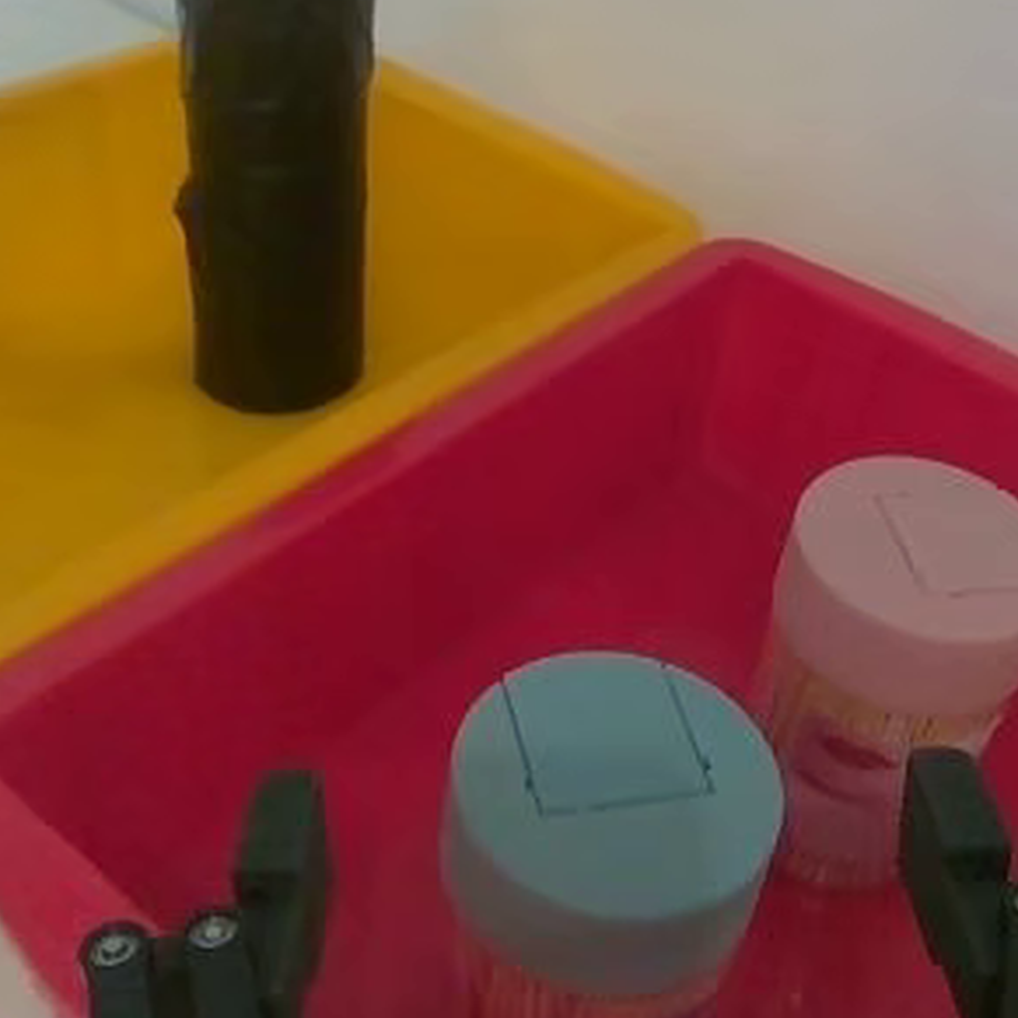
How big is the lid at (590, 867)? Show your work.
Physical size ≈ 5.0 cm
Opposite edges: (552, 982), (658, 664)
Size in pixels = √((658 - 552)² + (982 - 664)²) = 335 px
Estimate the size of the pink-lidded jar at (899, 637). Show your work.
Physical size ≈ 8.9 cm
Opposite edges: (818, 883), (956, 468)
Size in pixels = √((956 - 818)² + (883 - 468)²) = 437 px
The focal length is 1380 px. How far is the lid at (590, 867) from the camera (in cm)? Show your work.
Depth = focal length × physical size / size in pixels = 1380 × 5.0 / 335 = 20.6 cm
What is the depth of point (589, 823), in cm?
19.4
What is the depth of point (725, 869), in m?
0.19
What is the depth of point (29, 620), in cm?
23.4
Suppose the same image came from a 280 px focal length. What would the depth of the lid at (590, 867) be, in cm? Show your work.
Depth = focal length × physical size / size in pixels = 280 × 5.0 / 335 = 4.2 cm
